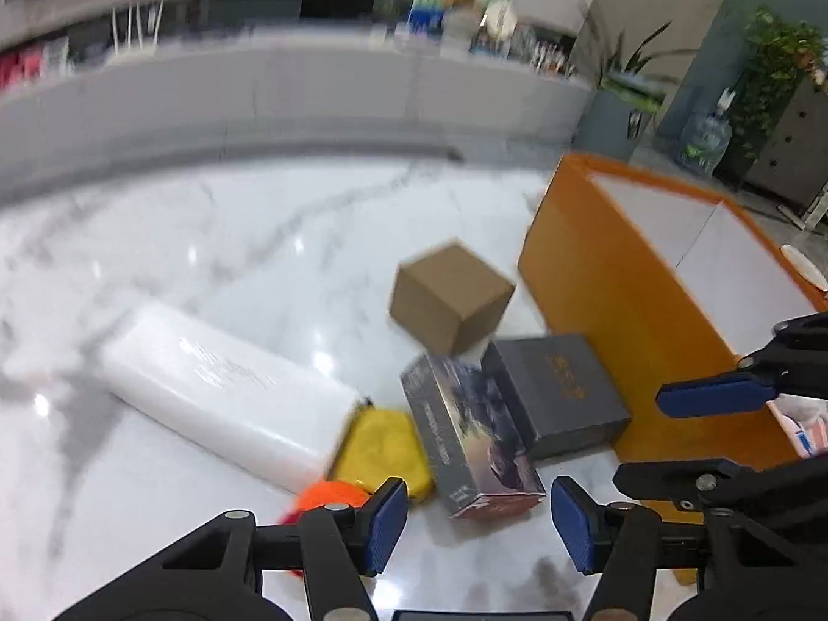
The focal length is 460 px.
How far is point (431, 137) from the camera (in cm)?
144.0
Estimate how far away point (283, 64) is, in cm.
107.9
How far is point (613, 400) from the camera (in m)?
0.266
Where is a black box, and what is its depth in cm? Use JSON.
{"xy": [564, 401], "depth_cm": 25.3}
